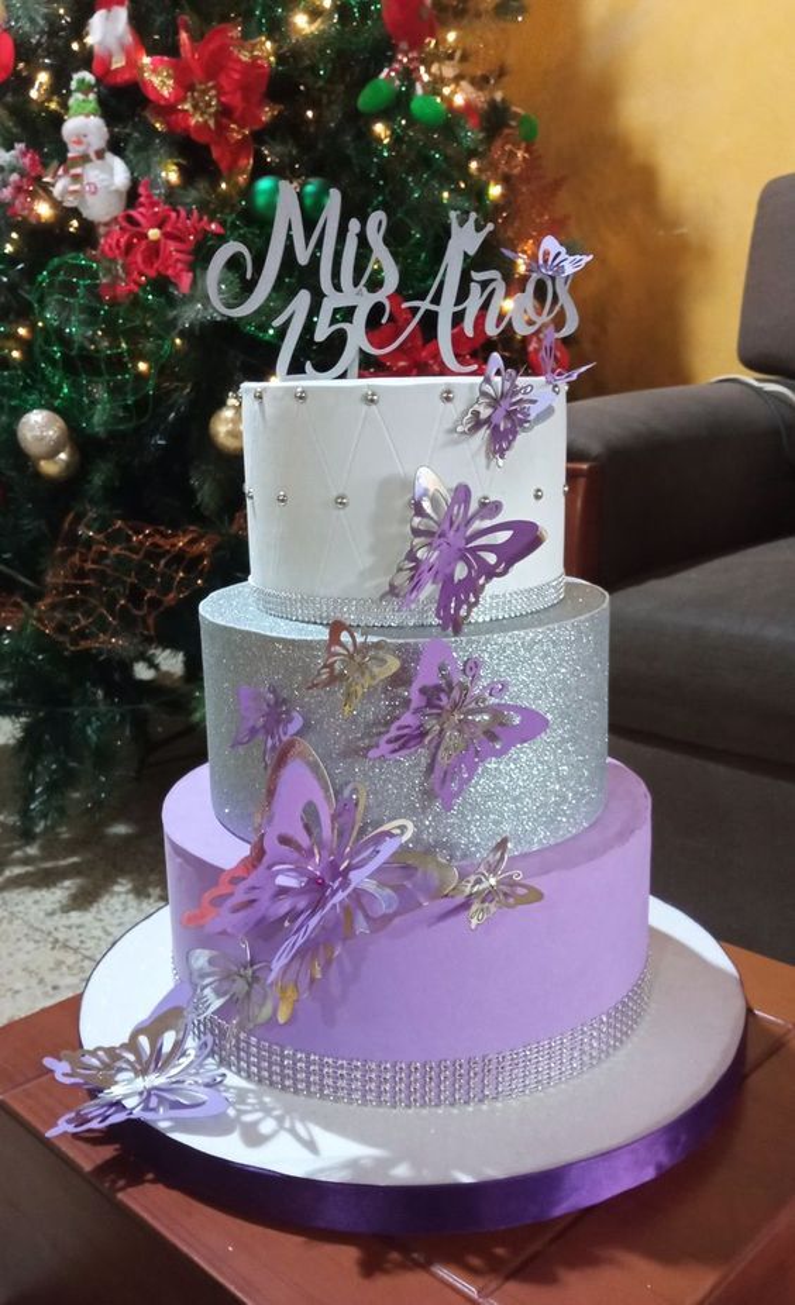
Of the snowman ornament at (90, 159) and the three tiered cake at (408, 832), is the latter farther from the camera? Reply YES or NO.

NO

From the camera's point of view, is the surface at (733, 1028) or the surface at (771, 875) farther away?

That would be the surface at (771, 875).

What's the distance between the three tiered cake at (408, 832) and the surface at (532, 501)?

Around 8.4 inches.

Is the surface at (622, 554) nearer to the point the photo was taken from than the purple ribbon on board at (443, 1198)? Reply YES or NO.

NO

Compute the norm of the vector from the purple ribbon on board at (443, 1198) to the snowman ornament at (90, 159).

It's about 39.0 inches.

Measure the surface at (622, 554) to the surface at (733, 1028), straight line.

Close to 24.2 inches.

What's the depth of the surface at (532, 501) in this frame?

I'd estimate 40.7 inches.

